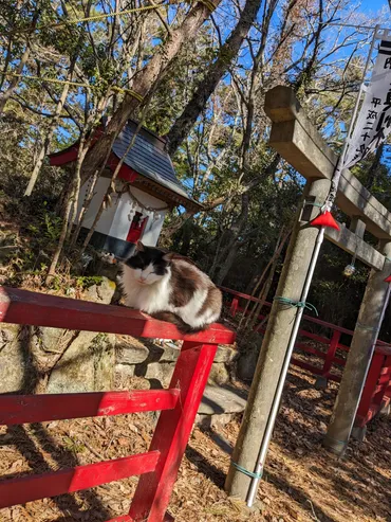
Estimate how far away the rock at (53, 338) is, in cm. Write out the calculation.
Edges: (37, 334), (73, 334)
Actual size ≈ 37.9 cm
Size in the image = 73 - 37 = 36 px
Focal length ≈ 370 px
Depth = focal length · actual size / size in the image = 370 · 37.9 / 36 = 389.5 cm
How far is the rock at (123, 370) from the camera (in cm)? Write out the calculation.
Edges: (114, 369), (134, 370)
Actual size ≈ 23.7 cm
Size in the image = √((134 - 114)² + (370 - 369)²) = 20 px
Depth = focal length · actual size / size in the image = 370 · 23.7 / 20 = 438.4 cm
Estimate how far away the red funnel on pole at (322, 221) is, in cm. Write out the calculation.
Edges: (308, 223), (339, 227)
Actual size ≈ 25.7 cm
Size in the image = √((339 - 308)² + (227 - 223)²) = 31 px
Depth = focal length · actual size / size in the image = 370 · 25.7 / 31 = 306.7 cm
